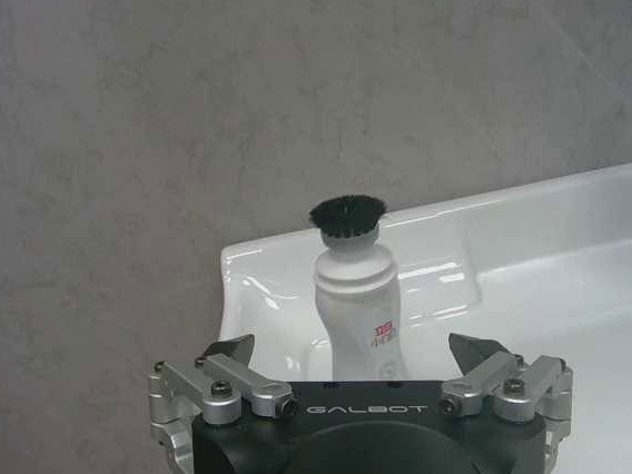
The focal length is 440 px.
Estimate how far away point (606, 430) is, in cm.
33.5
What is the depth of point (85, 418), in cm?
43.9
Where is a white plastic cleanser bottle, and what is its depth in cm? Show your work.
Pixel: (355, 309)
Endpoints: (315, 290), (399, 285)
Span in pixels = √((399 - 315)² + (290 - 285)²) = 84 px
Physical span ≈ 3.8 cm
Depth = focal length × physical span / span in pixels = 440 × 3.8 / 84 = 19.9 cm
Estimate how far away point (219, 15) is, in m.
0.33
